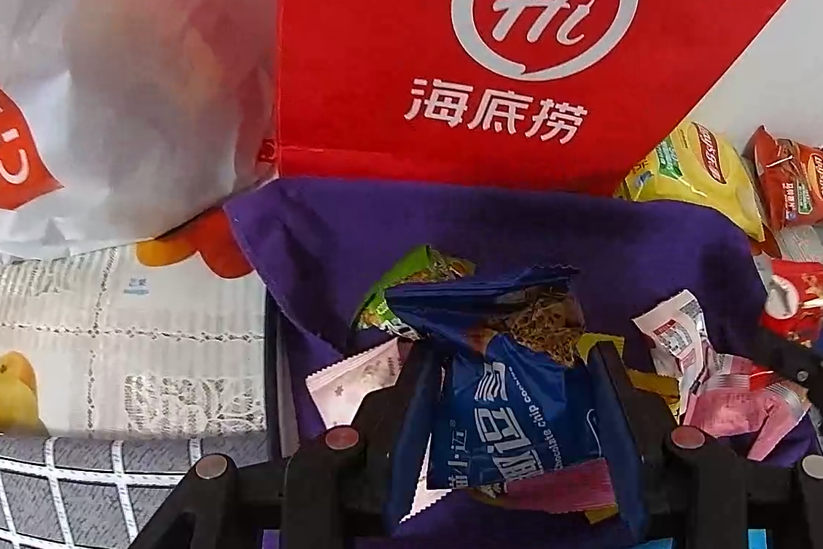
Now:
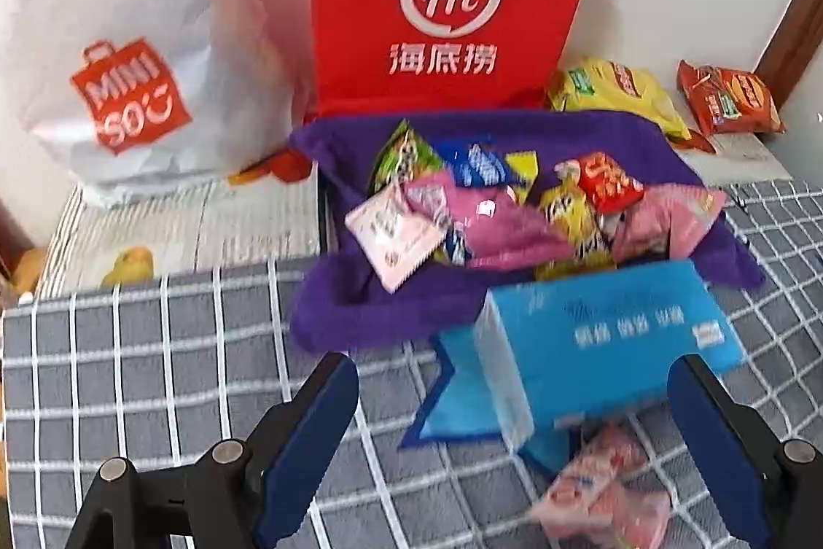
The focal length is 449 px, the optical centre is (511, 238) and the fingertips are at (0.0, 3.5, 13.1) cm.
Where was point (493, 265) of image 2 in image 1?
[537, 506]
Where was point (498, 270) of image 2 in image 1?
[543, 514]
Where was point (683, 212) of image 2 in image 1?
[781, 409]
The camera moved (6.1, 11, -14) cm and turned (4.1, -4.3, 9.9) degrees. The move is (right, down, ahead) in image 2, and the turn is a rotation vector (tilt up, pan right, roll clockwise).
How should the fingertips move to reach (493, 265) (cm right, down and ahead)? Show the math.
In image 1: (537, 506)
Lens distortion: too large to triangulate
Estimated depth ~ 30.1 cm
Right of the camera = (x - centre x) * depth / focal length = (493 - 511) * 30.1 / 449 = -1.2 cm
Down from the camera = (y - centre y) * depth / focal length = (265 - 238) * 30.1 / 449 = 1.8 cm
From the fingertips = (right, down, depth) - fingertips = (-1.2, 1.8, 30.1) - (0.0, 3.5, 13.1) = (-1.2, -1.7, 17.0) cm
Between the fingers? no
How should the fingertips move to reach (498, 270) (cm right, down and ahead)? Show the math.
In image 1: (543, 514)
Lens distortion: significant, but it mostly cancels in the depth
With the camera's turn undone = (543, 514) rotated by (-4.1, 4.3, -9.9) degrees = (632, 551)
Shift in y = 551 - 270 = 281 px
Pixels from centre = 551 - 238 = 313 px
Depth = (focal length * move down - pixels from centre * move ahead) / shift = (449 * 11 - 313 * (-14)) / 281 = (4939 - (-4382)) / 281 = 9321 / 281 = 33.2 cm
Right of the camera = (x - centre x) * depth / focal length = (498 - 511) * 33.2 / 449 = -1.0 cm
Down from the camera = (y - centre y) * depth / focal length = (270 - 238) * 33.2 / 449 = 2.4 cm
From the fingertips = (right, down, depth) - fingertips = (-1.0, 2.4, 33.2) - (0.0, 3.5, 13.1) = (-1.0, -1.1, 20.1) cm
Between the fingers? no
